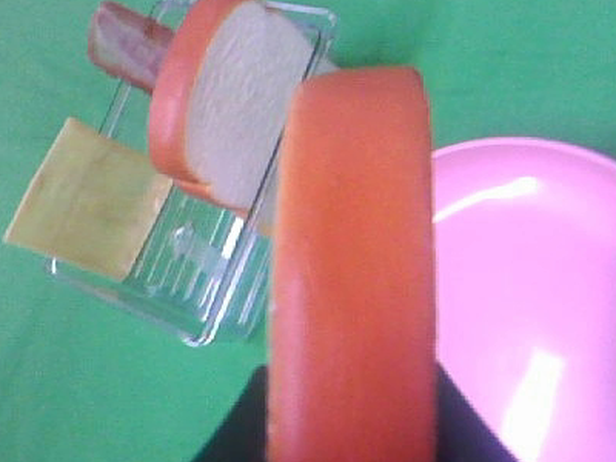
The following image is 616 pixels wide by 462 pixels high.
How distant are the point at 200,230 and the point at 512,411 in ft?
0.755

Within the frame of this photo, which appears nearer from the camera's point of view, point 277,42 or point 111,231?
point 277,42

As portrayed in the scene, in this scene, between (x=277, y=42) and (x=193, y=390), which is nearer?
(x=277, y=42)

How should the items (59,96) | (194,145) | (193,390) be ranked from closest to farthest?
(194,145) → (193,390) → (59,96)

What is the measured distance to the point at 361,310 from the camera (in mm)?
91

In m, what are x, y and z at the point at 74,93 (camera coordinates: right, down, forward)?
(-0.176, -0.104, 0.591)

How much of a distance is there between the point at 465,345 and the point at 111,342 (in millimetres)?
249

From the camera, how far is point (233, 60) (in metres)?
0.348

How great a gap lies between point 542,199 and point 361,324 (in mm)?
286

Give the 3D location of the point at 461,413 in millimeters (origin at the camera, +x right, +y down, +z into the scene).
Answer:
(20, 24, 100)

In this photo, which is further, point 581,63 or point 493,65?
point 493,65

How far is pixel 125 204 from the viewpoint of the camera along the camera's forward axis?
1.616 ft

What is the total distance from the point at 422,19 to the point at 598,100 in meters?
0.117

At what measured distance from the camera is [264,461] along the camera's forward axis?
0.089m

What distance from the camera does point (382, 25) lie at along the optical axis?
1.477 ft

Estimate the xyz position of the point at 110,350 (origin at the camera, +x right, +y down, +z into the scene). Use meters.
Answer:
(-0.125, 0.075, 0.495)

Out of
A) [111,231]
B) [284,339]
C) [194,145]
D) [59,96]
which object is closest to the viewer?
[284,339]

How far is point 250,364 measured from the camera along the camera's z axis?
1.428ft

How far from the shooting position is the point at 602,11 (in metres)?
0.380

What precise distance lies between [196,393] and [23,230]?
13.7cm

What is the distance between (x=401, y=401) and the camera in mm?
89

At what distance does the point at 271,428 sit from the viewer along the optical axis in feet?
0.298

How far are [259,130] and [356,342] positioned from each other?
304 mm
